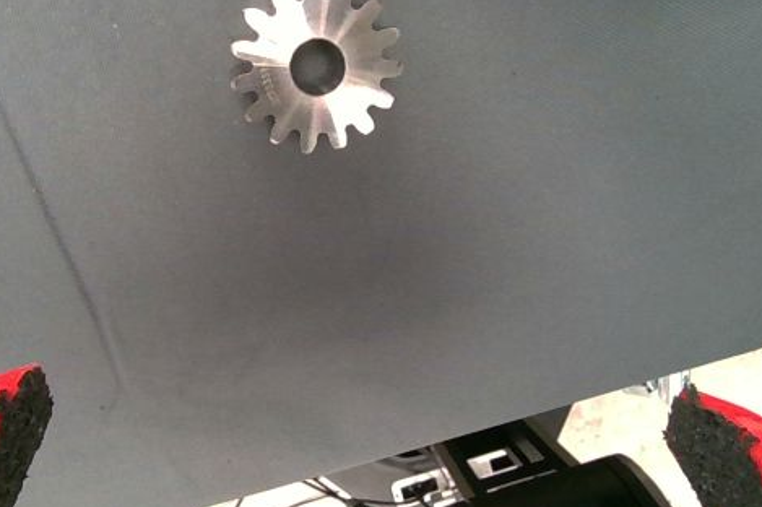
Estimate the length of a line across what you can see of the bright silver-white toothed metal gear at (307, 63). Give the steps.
True size: about 4.5 cm
Endpoints: (249, 63), (398, 63)
Size in pixels = 398 - 249 = 149 px
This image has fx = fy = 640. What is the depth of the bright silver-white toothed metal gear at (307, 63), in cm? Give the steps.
Depth = focal length * true size / size in pixels = 640 * 4.5 / 149 = 19.3 cm
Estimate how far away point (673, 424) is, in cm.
9.7
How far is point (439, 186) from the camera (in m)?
0.24
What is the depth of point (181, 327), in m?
0.25
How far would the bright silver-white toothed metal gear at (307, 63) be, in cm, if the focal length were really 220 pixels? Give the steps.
Depth = focal length * true size / size in pixels = 220 * 4.5 / 149 = 6.6 cm
